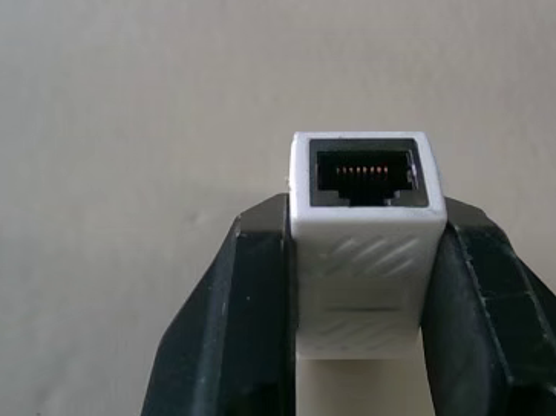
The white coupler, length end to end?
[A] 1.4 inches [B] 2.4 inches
A
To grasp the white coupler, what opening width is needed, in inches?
0.7 inches
